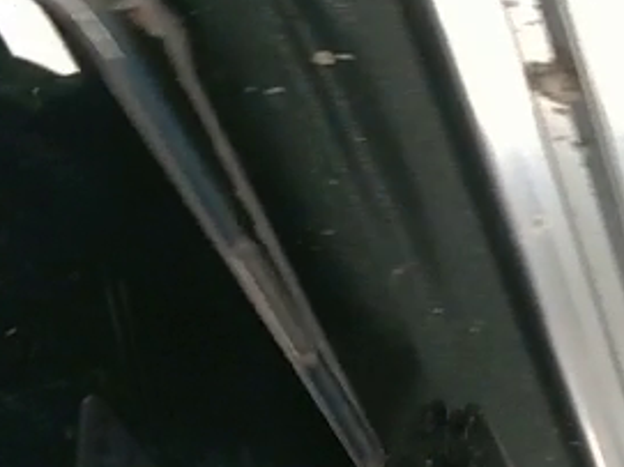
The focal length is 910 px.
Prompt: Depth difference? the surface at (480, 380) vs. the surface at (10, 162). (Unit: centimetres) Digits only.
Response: 2.8

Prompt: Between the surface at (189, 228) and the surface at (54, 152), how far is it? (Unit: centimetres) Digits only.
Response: 2.2

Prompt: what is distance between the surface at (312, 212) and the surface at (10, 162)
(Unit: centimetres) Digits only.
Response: 4.5

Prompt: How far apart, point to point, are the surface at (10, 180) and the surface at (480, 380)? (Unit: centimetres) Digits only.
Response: 8.6

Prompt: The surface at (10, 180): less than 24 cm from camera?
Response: yes

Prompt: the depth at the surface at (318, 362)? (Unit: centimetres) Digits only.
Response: 15.7

